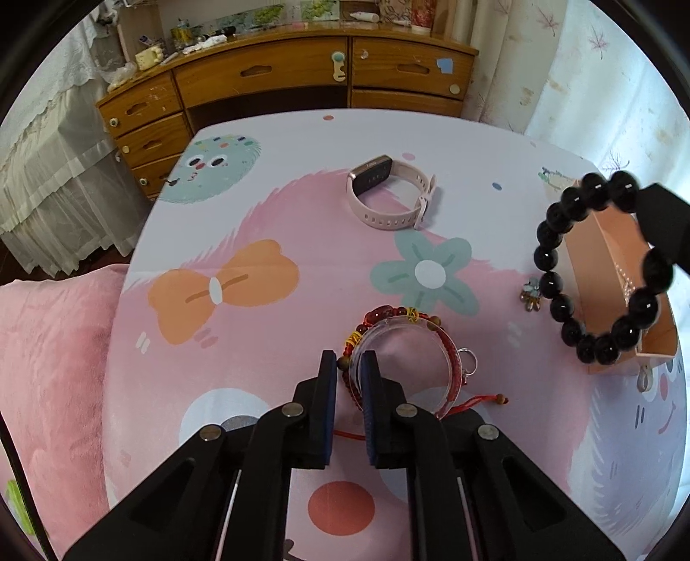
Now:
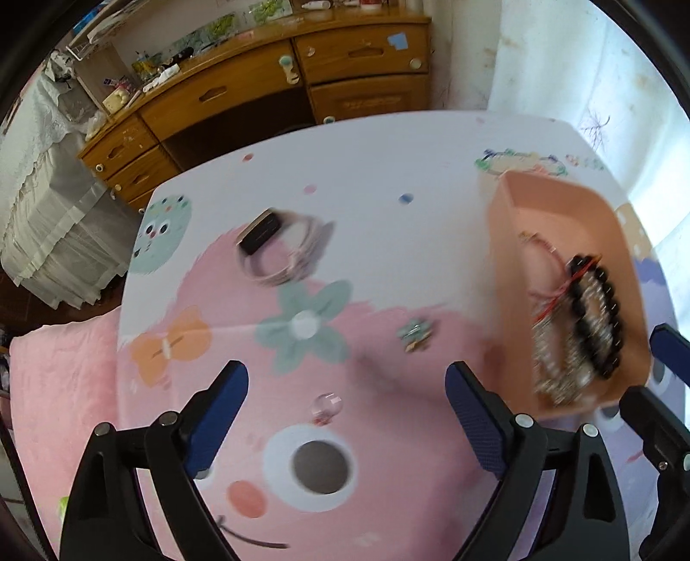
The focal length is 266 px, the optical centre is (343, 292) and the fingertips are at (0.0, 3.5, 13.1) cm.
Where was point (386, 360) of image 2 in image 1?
[511, 315]
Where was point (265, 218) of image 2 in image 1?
[383, 162]
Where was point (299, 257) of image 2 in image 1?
[426, 204]
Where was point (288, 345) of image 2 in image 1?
[415, 292]
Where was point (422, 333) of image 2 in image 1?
[537, 294]
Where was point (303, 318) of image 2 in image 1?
[428, 267]
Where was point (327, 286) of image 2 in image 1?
[448, 241]
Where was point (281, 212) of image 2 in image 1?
[397, 162]
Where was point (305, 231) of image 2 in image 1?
[428, 185]
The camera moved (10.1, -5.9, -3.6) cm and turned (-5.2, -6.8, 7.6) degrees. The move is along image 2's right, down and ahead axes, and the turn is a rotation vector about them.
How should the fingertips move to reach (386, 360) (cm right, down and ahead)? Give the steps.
In image 1: (511, 315)
Lens distortion: too large to triangulate
Depth by eye: about 17.3 cm
Right of the camera = (x - centre x) * depth / focal length = (386 - 343) * 17.3 / 266 = 2.8 cm
Down from the camera = (y - centre y) * depth / focal length = (360 - 292) * 17.3 / 266 = 4.4 cm
Offset = (right, down, depth) - fingertips = (2.8, 4.4, 17.3) - (0.0, 3.5, 13.1) = (2.8, 0.9, 4.2) cm
Between the fingers? no
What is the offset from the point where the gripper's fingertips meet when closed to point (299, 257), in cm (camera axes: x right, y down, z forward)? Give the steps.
In image 1: (426, 204)
Lens distortion: small
With the camera's turn undone = (426, 204) rotated by (5.2, 6.8, -7.6) degrees = (451, 158)
Parallax in x = 451 - 299 = 152 px
Pixels from centre = 451 - 343 = 108 px
Depth = (focal length * move right - pixels from centre * move ahead) / parallax = (266 * 10.1 - 108 * (-3.6)) / 152 = (2686.6 - (-388.8)) / 152 = 3075.4 / 152 = 20.2 cm
Right of the camera = (x - centre x) * depth / focal length = (299 - 343) * 20.2 / 266 = -3.3 cm
Down from the camera = (y - centre y) * depth / focal length = (257 - 292) * 20.2 / 266 = -2.7 cm
Offset = (right, down, depth) - fingertips = (-3.3, -2.7, 20.2) - (0.0, 3.5, 13.1) = (-3.3, -6.2, 7.1) cm
Between the fingers? no
